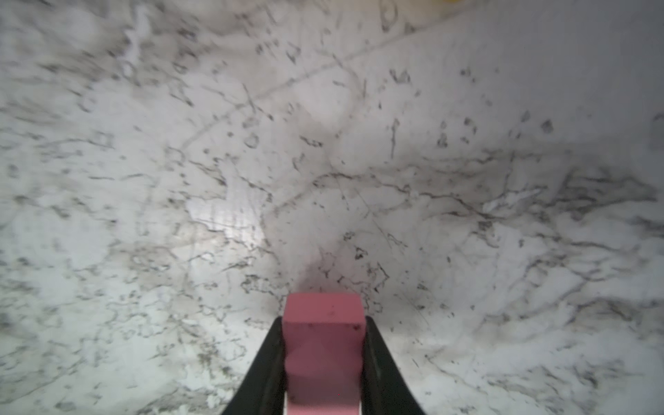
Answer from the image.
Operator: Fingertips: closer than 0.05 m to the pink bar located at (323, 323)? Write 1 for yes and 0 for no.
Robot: 1
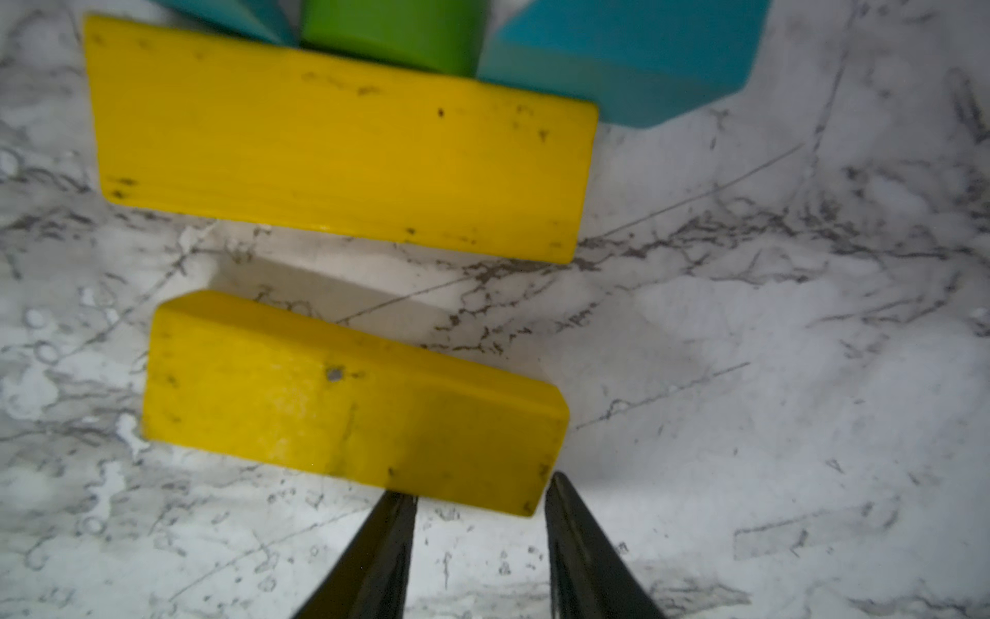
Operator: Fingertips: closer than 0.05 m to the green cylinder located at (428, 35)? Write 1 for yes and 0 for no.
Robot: 0
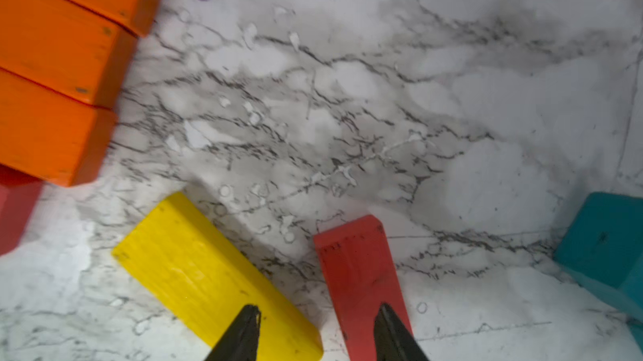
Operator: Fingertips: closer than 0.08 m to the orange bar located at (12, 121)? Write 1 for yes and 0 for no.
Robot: 0
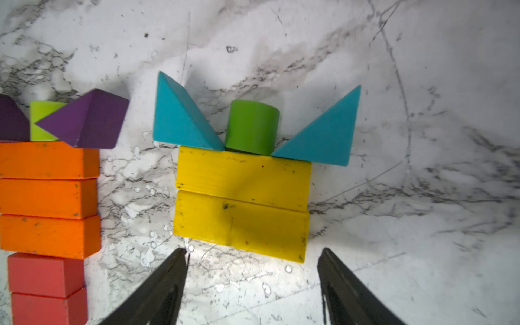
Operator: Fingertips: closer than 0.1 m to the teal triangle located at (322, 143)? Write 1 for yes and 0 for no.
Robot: 1
